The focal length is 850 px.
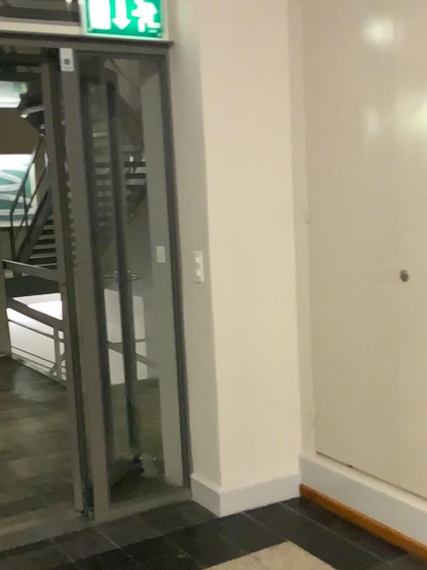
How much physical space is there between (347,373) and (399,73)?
4.23 feet

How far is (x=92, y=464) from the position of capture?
12.8 feet

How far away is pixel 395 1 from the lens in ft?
10.5

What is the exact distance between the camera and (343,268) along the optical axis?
11.9 feet

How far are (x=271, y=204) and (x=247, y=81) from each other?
56cm

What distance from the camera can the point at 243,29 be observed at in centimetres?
367

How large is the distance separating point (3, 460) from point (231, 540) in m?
1.75

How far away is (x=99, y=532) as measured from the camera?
3726 mm

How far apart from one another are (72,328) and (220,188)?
1033 millimetres

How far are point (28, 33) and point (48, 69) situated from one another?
28 cm

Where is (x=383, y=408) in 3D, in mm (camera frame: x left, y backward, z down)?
(-710, -3486, 517)

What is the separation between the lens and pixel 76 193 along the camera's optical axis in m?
3.92

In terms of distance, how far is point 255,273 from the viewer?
385cm

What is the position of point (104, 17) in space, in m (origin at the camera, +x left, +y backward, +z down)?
(0.46, -3.62, -1.12)

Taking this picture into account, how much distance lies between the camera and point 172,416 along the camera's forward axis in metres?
4.21

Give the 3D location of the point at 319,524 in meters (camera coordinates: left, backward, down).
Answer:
(-0.47, -3.68, 1.06)

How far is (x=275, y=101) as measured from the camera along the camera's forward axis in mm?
3832
